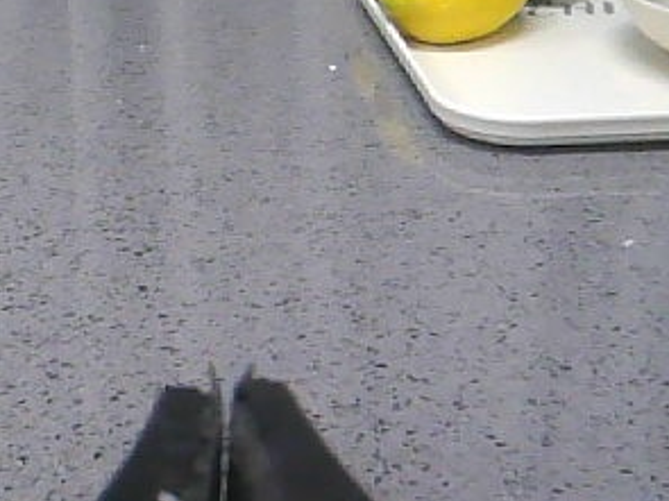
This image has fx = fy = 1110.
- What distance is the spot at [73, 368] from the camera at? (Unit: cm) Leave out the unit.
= 28.0
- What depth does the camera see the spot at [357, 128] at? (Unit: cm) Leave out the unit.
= 43.7
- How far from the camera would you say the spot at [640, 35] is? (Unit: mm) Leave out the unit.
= 553
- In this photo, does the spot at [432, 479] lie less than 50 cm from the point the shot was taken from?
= Yes
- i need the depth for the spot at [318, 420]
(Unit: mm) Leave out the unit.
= 261
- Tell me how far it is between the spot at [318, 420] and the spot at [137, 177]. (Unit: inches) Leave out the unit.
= 6.3
